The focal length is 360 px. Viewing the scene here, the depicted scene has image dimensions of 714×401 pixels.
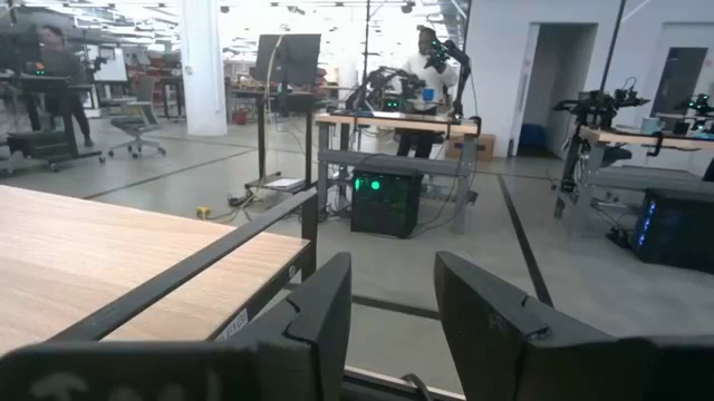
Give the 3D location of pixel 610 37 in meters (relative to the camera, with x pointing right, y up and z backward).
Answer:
(2.867, 1.867, -4.067)

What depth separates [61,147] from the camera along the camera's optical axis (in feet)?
11.945

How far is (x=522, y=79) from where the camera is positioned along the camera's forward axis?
14.446 feet

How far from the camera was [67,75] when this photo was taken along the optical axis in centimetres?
363.6

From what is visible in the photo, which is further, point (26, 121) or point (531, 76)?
point (531, 76)

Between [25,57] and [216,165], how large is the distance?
202.7cm

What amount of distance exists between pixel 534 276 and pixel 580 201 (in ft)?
2.865

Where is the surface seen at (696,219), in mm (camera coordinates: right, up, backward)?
(2156, -114, -2286)

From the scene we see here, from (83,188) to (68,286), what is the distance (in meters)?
3.478

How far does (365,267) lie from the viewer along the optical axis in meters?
2.171

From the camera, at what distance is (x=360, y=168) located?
2609mm

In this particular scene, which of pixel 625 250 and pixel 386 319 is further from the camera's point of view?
pixel 625 250

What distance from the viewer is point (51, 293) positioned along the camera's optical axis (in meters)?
0.169

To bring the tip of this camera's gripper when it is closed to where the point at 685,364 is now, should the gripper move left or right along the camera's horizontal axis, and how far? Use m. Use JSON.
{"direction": "right", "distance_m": 0.021}

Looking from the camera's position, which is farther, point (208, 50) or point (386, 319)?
point (208, 50)

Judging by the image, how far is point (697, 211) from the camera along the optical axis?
227.7cm

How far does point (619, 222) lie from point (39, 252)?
3.656 metres

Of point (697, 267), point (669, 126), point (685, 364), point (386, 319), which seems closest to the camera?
point (685, 364)

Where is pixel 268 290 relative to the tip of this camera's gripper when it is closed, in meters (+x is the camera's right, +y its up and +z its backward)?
(-0.058, -0.028, -0.083)

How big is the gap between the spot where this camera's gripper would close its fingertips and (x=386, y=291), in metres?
1.898

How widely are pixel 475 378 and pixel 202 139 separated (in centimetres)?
532.0

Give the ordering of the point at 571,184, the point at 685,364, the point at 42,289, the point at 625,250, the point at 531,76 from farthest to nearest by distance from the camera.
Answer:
the point at 531,76, the point at 571,184, the point at 625,250, the point at 42,289, the point at 685,364

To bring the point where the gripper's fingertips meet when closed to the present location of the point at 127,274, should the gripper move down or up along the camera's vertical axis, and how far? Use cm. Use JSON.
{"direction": "down", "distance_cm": 2.0}

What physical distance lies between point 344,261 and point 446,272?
2.7 cm

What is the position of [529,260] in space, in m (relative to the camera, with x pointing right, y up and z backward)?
(1.135, -0.383, -2.389)

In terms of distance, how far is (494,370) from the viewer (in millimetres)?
69

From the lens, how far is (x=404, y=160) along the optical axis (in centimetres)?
250.8
